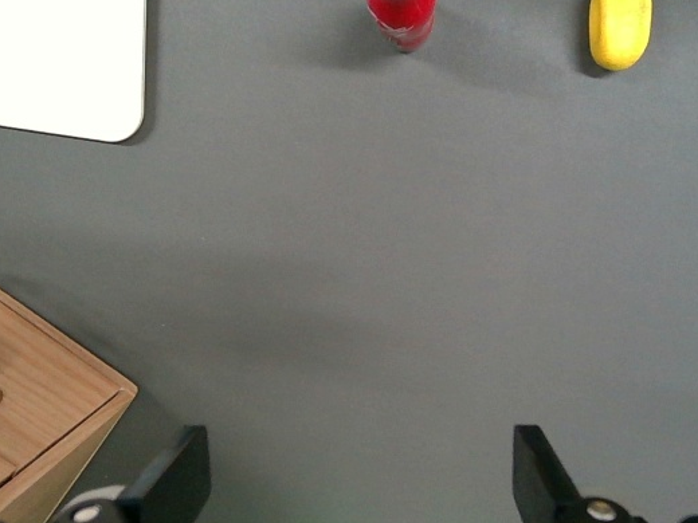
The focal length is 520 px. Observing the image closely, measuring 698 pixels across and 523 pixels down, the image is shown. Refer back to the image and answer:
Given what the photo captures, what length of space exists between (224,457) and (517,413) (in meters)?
0.343

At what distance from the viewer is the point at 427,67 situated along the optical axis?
19.16 inches

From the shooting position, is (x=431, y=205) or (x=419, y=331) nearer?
(x=431, y=205)

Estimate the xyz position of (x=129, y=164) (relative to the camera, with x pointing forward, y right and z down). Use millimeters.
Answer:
(548, -225, -100)

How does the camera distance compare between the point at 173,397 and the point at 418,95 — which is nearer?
the point at 418,95

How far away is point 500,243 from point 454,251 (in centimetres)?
4.7

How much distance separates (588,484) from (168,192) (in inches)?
22.26

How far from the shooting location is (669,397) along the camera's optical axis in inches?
21.05

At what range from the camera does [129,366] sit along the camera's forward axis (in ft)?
1.987

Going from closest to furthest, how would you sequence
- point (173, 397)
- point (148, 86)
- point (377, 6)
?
point (377, 6) → point (148, 86) → point (173, 397)

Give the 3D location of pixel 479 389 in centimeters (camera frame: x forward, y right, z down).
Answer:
(55.9, 14.4, 14.1)

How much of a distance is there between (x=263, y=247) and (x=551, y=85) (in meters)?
0.328

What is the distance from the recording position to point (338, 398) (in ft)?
1.911

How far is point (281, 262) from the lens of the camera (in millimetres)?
552

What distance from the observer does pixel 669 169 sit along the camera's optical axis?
1.574 ft

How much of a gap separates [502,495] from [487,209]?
0.335 meters

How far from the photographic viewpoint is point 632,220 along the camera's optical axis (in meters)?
0.495

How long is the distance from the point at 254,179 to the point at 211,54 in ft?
0.413

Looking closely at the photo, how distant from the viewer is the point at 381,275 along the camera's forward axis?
0.542 meters

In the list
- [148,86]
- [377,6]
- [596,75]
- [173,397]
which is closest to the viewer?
[377,6]

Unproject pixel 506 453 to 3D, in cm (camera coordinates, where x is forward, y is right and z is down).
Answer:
(57.4, 17.9, 21.8)

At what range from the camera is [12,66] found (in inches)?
21.13

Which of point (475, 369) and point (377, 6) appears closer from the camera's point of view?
point (377, 6)
